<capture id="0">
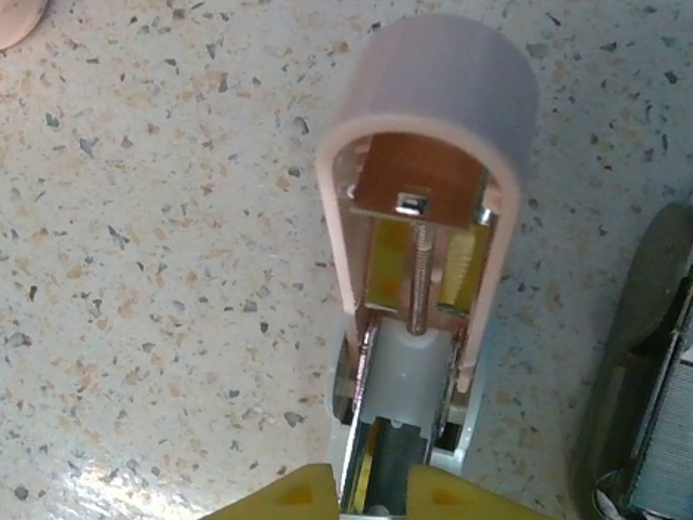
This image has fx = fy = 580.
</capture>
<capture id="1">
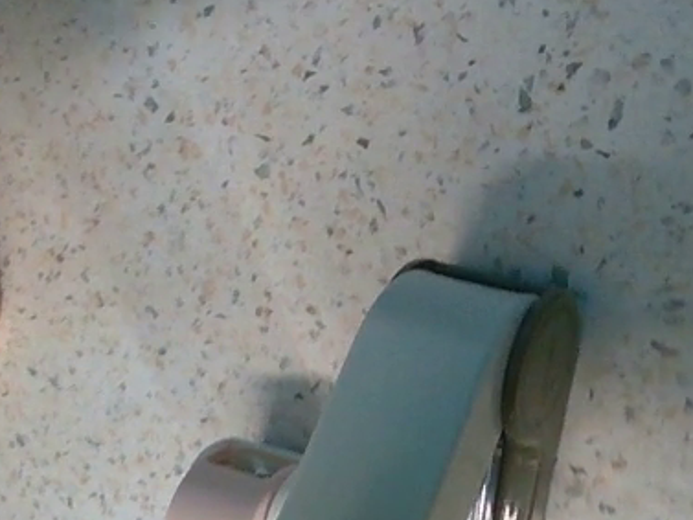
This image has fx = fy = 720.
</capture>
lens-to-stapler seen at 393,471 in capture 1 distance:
0.095 meters
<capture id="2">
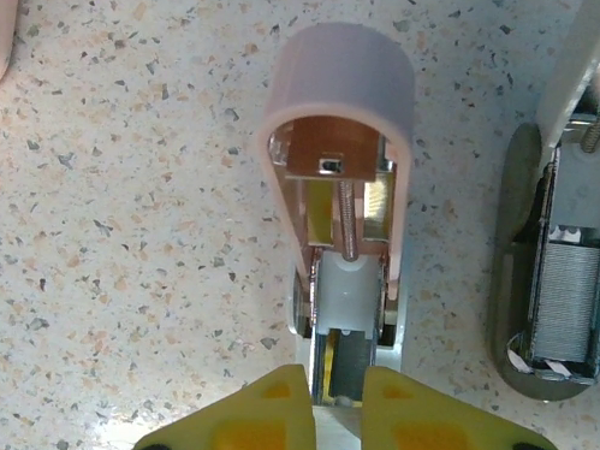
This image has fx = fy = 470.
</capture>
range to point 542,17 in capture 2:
0.119 meters
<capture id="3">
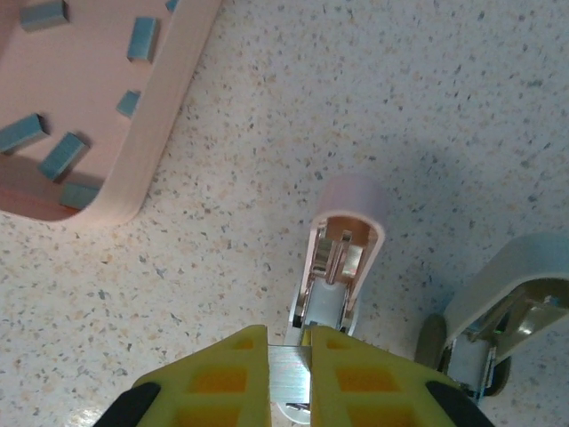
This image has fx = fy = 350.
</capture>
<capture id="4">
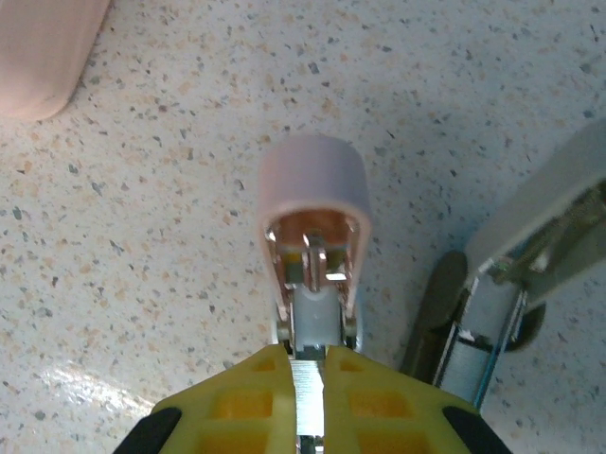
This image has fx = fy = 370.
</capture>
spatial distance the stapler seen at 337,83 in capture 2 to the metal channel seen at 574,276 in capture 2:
0.078 meters
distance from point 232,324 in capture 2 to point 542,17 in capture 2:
0.119 meters
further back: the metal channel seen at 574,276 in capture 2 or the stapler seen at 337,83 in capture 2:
the metal channel
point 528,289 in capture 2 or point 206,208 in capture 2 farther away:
point 206,208 in capture 2
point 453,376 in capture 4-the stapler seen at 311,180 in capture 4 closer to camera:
the stapler seen at 311,180 in capture 4
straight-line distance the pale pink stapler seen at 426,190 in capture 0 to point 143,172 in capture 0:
0.097 meters
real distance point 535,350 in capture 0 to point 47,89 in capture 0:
0.131 meters
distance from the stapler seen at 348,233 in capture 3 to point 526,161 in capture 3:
0.113 meters
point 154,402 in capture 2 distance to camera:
0.139 meters
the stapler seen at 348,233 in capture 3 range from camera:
0.119 meters
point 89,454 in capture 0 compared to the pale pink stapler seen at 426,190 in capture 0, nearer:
the pale pink stapler seen at 426,190 in capture 0
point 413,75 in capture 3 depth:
0.182 meters
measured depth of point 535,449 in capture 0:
0.116 meters
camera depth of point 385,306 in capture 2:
0.102 meters
